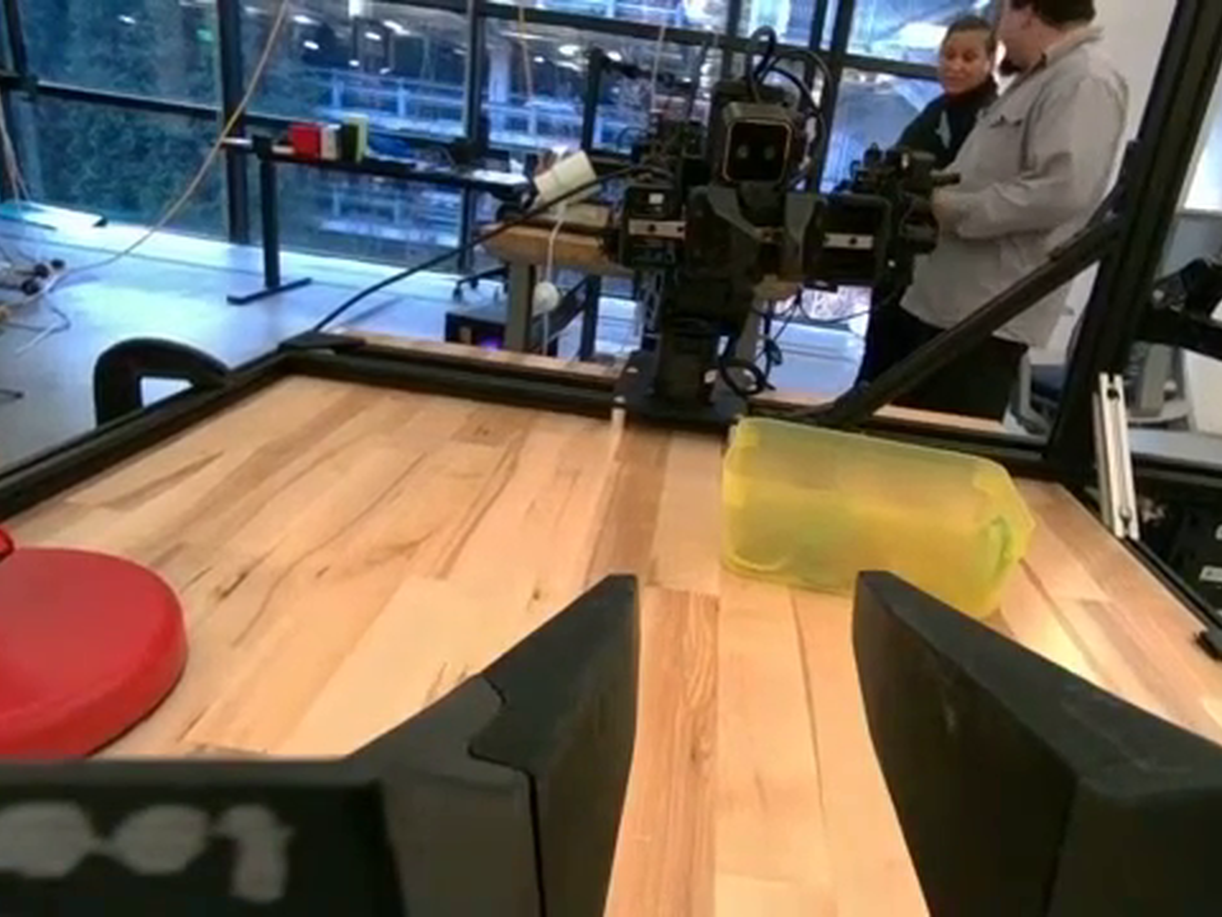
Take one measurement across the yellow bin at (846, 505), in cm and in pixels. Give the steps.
Physical span ≈ 18.3 cm
Edge pixels: (724, 492), (1028, 547)
Span in pixels = √((1028 − 724)² + (547 − 492)²) = 309 px
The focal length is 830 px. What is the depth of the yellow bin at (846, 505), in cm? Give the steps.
Depth = focal length × physical span / span in pixels = 830 × 18.3 / 309 = 49.2 cm
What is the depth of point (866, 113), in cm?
394.3
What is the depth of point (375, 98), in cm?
420.2
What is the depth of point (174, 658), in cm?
35.0
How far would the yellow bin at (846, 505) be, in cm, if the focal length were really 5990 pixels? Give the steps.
Depth = focal length × physical span / span in pixels = 5990 × 18.3 / 309 = 354.7 cm
